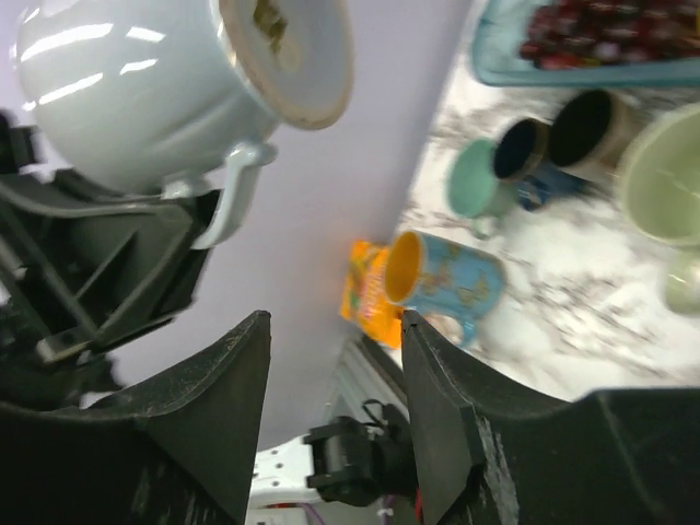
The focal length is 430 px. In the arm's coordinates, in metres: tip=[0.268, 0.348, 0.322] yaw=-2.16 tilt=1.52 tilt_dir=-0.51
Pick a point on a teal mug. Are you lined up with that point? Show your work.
Teal mug: at (473, 183)
Going straight down, the gripper lands: right of the image
Offset right in the image ≈ -0.135 m
Offset up in the image ≈ 0.312 m
Image right, in the arm's axes = (cos(yaw), sin(yaw)) = (cos(-2.16), sin(-2.16)) = (-0.556, -0.831)
Image up, in the arm's axes = (-sin(yaw), cos(yaw)) = (0.831, -0.556)
Move = offset right · image right + offset up · image up = -0.135 · (-0.556, -0.831) + 0.312 · (0.831, -0.556) = (0.334, -0.061) m
Target = tip + move = (0.268, 0.348) + (0.334, -0.061) = (0.602, 0.287) m
Length of the move = √(0.334² + (-0.061)²) = 0.340 m
Lined up (within 0.02 m)? 0.340 ≥ 0.02, so no
